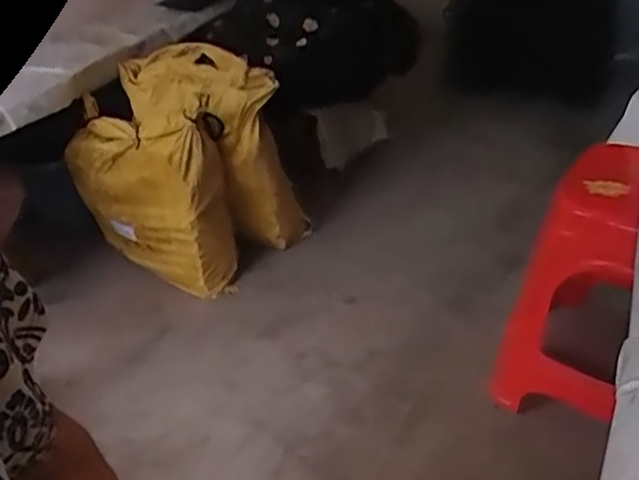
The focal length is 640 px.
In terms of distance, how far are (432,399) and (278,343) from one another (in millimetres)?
408

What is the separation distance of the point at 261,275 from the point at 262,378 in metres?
0.346

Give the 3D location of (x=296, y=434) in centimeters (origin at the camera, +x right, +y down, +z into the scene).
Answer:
(-4.9, 41.2, 136.3)

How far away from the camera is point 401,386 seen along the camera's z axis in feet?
4.567

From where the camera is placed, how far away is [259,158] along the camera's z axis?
1676 mm

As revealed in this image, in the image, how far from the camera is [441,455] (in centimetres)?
131.7

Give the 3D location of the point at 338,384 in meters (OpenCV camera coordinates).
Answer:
(0.042, 0.324, 1.445)

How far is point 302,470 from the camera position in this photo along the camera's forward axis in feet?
3.975

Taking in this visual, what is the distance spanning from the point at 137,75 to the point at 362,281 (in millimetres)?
805

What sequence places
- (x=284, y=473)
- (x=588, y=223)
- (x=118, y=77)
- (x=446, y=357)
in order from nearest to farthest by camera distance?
(x=588, y=223), (x=284, y=473), (x=446, y=357), (x=118, y=77)

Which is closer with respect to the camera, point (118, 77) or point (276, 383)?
point (276, 383)

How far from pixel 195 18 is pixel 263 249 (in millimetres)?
809

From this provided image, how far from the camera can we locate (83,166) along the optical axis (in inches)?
63.27

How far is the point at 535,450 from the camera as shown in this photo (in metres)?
1.250

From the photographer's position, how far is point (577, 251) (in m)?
1.099

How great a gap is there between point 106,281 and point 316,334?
613mm

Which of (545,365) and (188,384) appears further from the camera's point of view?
(188,384)

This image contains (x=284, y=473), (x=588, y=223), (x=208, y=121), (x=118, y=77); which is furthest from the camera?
(x=118, y=77)

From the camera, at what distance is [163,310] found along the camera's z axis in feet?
5.588

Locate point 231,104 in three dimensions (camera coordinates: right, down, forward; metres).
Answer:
(-0.221, -0.338, 1.604)

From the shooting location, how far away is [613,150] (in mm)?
1147

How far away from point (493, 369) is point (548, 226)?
0.366 m

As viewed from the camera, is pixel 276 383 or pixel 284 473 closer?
pixel 284 473
